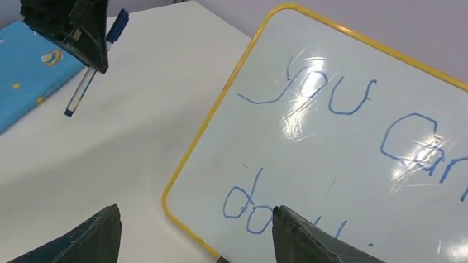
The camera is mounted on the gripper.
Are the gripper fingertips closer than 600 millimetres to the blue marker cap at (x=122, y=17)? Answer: yes
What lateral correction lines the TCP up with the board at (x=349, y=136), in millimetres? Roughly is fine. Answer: right: 148 millimetres
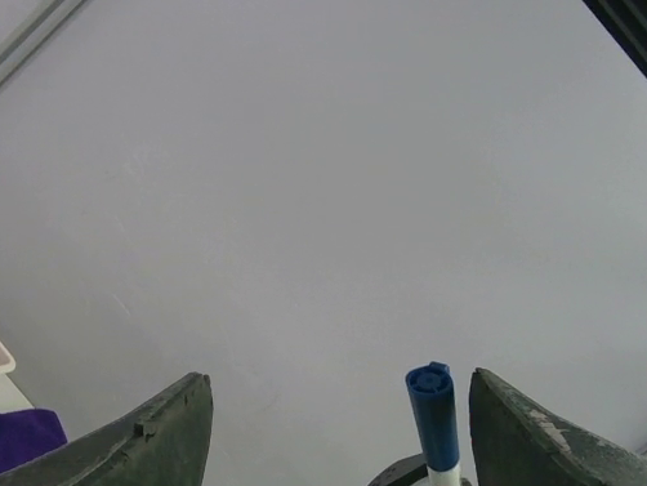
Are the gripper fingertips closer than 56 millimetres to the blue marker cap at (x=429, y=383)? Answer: yes
